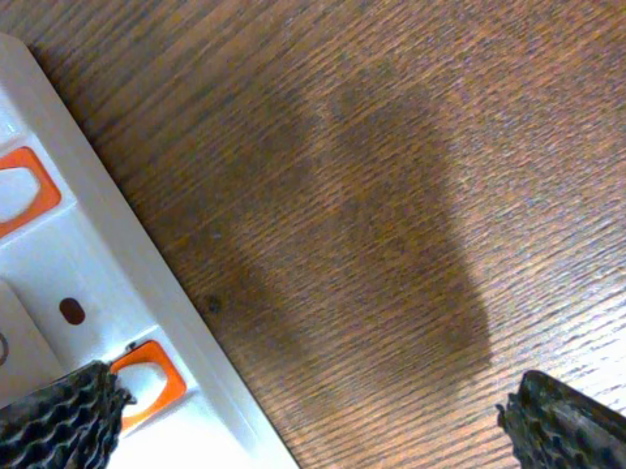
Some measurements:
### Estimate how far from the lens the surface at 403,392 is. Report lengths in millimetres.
about 115 millimetres

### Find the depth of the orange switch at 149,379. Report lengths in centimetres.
about 10.2 centimetres

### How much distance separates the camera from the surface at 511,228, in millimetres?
about 102 millimetres

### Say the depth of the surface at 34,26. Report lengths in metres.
about 0.118 metres

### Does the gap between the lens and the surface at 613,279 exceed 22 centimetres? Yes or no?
no

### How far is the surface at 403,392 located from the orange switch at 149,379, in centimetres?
about 6.6 centimetres

